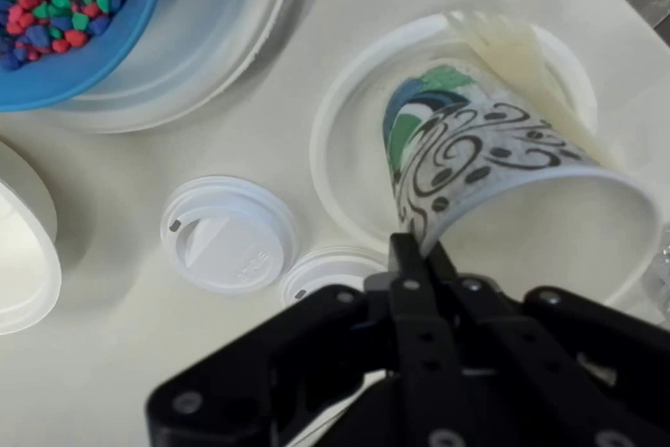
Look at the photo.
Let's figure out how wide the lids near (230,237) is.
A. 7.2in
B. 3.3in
B
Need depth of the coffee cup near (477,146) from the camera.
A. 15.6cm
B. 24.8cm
A
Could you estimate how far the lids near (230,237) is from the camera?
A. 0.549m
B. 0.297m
B
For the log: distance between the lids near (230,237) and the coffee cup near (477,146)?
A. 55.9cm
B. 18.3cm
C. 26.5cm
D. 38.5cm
B
